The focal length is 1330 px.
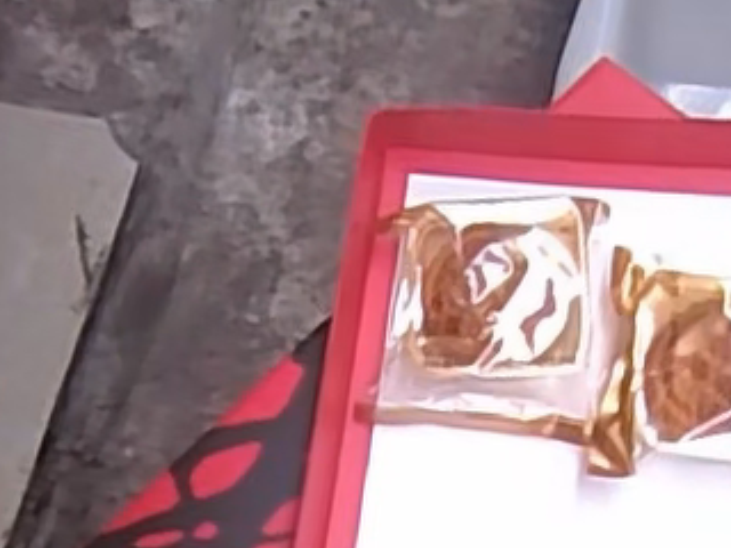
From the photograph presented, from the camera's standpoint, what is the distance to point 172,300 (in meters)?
1.323

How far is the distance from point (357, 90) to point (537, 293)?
2.869 feet

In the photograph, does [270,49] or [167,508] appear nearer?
[167,508]

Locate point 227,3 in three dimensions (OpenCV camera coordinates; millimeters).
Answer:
(-139, -273, 1355)

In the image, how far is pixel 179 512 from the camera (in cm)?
58.0

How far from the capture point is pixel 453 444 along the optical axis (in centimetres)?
57.7

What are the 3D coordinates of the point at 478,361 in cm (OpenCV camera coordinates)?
(4.8, 3.8, 56.4)

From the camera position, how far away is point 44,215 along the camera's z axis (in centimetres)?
116.7

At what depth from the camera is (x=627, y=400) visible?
21.62 inches

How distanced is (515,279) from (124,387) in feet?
2.508

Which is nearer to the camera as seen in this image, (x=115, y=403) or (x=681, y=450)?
(x=681, y=450)

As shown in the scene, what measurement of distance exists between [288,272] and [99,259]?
23.9 centimetres

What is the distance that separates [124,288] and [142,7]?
28.5 cm

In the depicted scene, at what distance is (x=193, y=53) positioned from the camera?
130.6cm

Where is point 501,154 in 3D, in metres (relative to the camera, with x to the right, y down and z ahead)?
(0.064, -0.057, 0.628)

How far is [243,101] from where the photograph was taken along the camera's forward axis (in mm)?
1421

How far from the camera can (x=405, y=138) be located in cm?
63.2

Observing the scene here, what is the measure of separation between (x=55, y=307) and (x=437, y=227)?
2.004 feet

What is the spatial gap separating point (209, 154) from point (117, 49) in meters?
0.160

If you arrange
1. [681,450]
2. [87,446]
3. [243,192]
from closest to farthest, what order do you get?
[681,450], [87,446], [243,192]

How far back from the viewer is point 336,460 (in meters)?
0.582

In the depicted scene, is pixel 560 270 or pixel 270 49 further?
pixel 270 49

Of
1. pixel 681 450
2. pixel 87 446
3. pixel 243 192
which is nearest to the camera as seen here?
pixel 681 450
